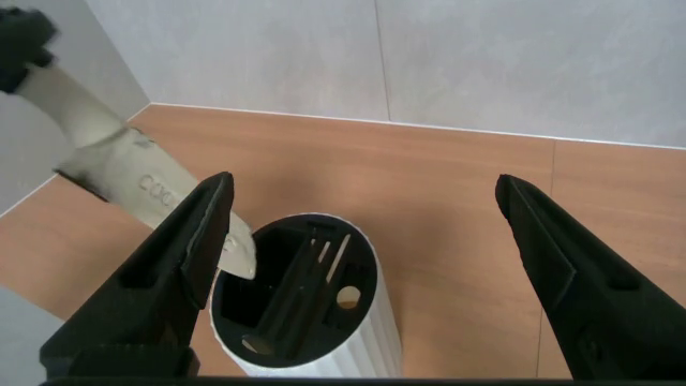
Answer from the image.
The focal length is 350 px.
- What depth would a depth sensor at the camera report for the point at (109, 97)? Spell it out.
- Ninety-seven centimetres
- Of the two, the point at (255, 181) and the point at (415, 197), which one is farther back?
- The point at (255, 181)
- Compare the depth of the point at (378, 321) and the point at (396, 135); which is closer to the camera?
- The point at (378, 321)
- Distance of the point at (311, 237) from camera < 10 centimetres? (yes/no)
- No
